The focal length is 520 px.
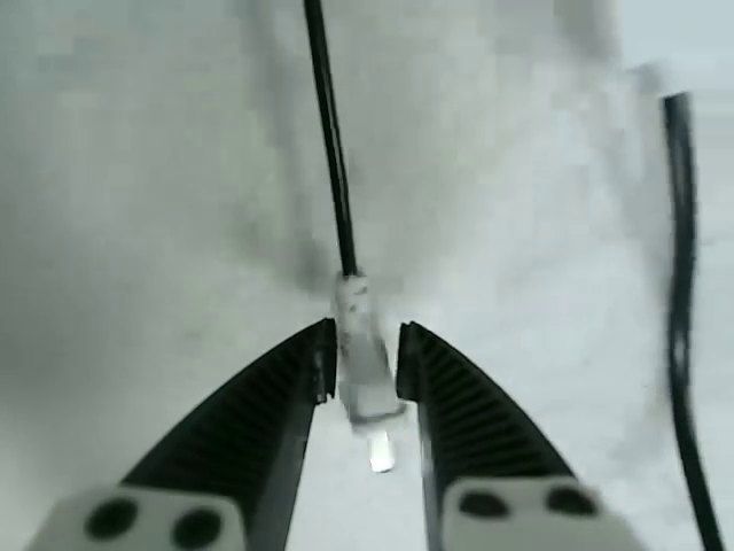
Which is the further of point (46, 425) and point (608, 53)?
point (46, 425)

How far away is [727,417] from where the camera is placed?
0.483 ft

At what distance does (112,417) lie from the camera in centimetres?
14.6

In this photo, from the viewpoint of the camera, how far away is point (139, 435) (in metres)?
0.149

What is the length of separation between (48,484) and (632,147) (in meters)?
0.184

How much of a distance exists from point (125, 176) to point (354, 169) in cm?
5.3

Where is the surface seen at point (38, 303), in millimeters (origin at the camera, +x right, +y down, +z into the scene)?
(-82, 9, 133)

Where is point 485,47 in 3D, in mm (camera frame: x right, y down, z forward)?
(27, -47, 112)

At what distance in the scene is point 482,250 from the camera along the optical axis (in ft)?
0.421

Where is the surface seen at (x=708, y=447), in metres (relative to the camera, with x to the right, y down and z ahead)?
(0.101, 0.052, 0.151)

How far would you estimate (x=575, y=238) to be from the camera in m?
0.127

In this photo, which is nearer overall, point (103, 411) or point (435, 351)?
point (435, 351)

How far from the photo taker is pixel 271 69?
0.370 feet

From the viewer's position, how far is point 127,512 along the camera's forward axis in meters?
0.073

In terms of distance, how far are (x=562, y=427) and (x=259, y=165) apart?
10.9cm

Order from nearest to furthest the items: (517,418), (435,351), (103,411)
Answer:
(517,418) → (435,351) → (103,411)

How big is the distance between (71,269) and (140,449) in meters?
0.057

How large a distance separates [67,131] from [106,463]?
95mm

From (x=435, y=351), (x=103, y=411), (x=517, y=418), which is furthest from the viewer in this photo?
(x=103, y=411)

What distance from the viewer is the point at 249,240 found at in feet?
0.416

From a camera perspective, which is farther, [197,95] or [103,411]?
[103,411]

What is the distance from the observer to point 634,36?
0.111 m
